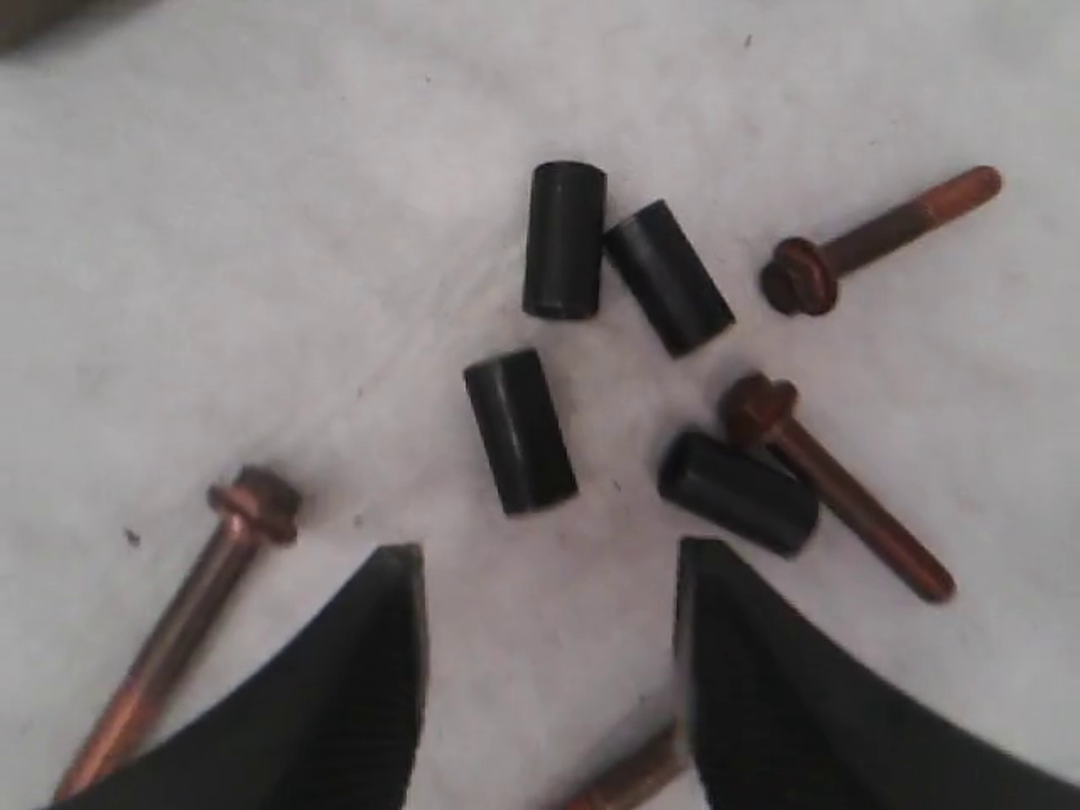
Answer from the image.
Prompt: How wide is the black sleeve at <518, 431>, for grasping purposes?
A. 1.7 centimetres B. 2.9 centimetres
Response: A

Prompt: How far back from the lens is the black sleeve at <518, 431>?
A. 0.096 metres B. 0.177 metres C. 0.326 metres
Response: B

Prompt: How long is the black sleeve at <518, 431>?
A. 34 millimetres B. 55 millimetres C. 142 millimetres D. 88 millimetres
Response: A

